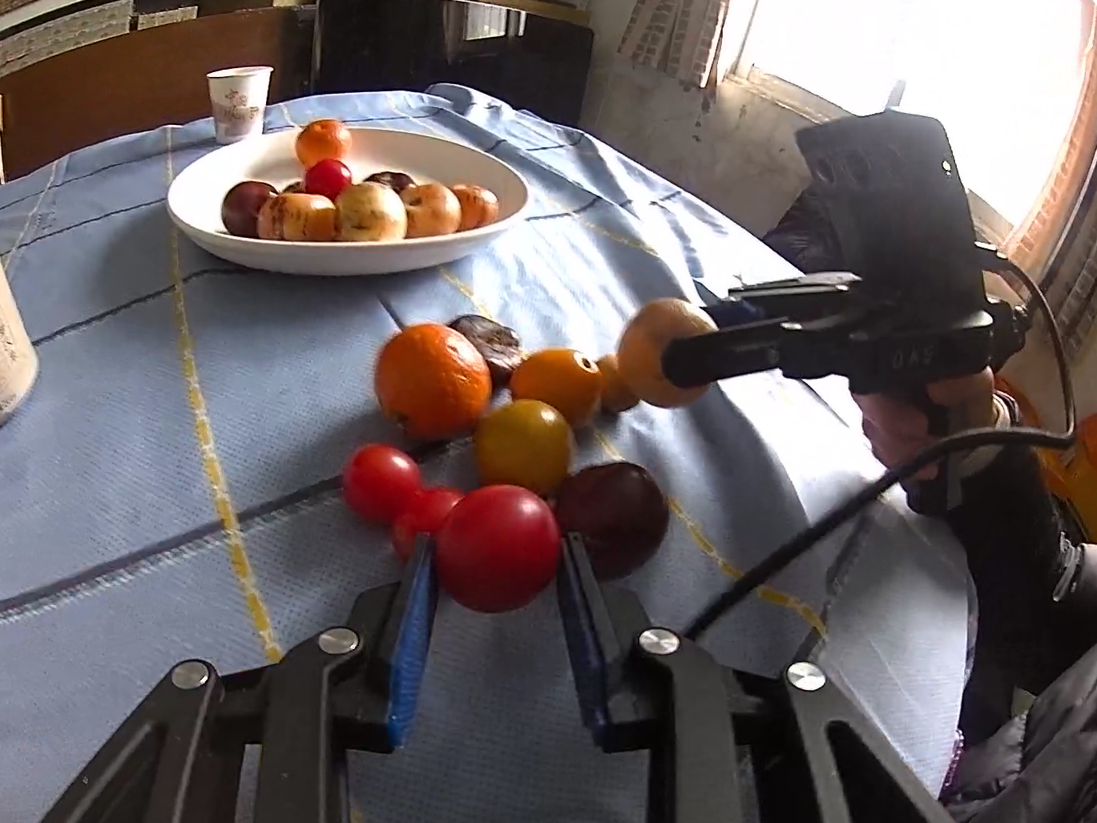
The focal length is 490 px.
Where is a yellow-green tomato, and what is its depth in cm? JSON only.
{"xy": [522, 445], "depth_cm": 16.8}
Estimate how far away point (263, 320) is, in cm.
22.8
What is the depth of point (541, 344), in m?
0.260
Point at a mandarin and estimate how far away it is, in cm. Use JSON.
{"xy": [323, 141], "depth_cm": 33.5}
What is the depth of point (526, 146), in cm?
51.7
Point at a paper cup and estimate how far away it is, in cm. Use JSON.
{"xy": [238, 100], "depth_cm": 38.1}
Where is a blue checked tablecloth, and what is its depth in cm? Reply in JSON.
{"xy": [102, 508], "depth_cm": 14.3}
